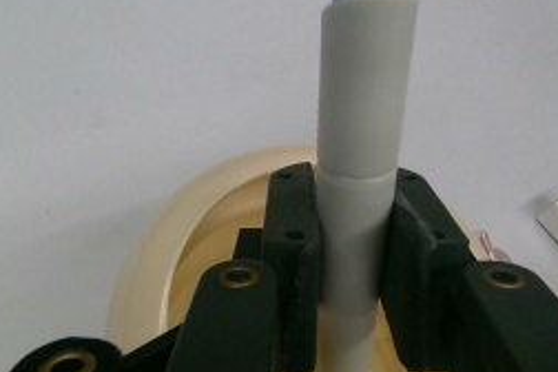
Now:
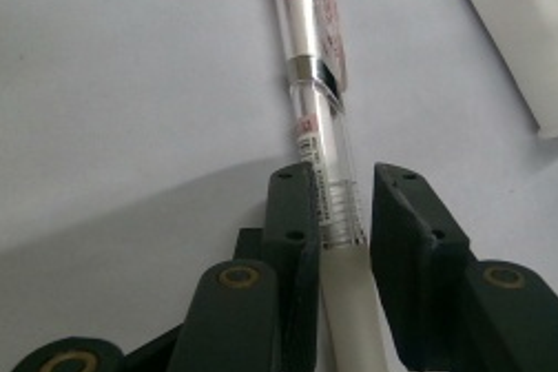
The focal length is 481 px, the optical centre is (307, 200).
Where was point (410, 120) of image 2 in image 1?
out of view
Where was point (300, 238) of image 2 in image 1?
on the gripper
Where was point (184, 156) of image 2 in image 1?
out of view
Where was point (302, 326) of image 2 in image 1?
on the gripper
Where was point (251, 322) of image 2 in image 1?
on the gripper
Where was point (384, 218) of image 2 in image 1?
on the gripper
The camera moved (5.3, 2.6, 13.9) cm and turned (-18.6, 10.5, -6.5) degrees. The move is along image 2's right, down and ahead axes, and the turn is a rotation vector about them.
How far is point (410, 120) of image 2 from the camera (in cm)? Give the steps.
Match in image 1: out of view, so can't triangulate
Depth by eye ≈ 12.7 cm
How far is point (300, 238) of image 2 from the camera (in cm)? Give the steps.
Match in image 1: it moves with the camera, so can't triangulate
Depth by eye ≈ 7.6 cm
